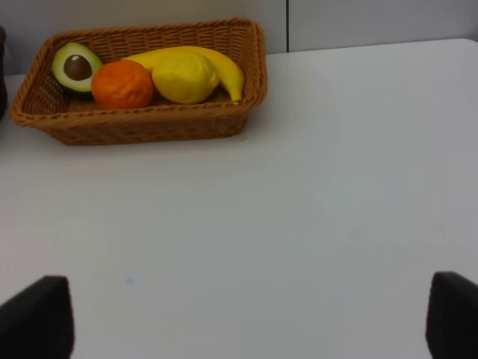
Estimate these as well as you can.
In camera coordinates, the fruit basket seen at (143,123) has a depth of 19.9 inches.
Along its longest axis, the fruit basket seen at (143,123) measures 11.7 inches.
